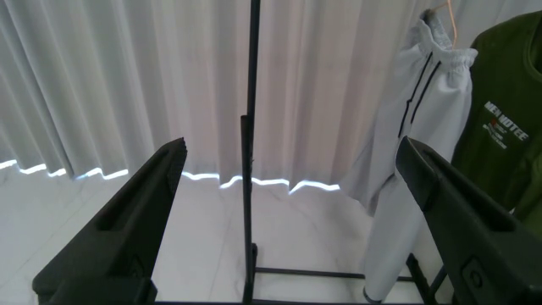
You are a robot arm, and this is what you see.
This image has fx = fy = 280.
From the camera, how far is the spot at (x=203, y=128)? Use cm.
Its depth is about 153.9 centimeters.
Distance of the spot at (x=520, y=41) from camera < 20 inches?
no
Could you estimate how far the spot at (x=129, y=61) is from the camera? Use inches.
I'd say 52.0 inches.
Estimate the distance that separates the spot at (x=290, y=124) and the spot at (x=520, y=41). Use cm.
Best guess: 97.6 centimeters.
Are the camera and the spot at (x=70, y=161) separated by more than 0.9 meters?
yes
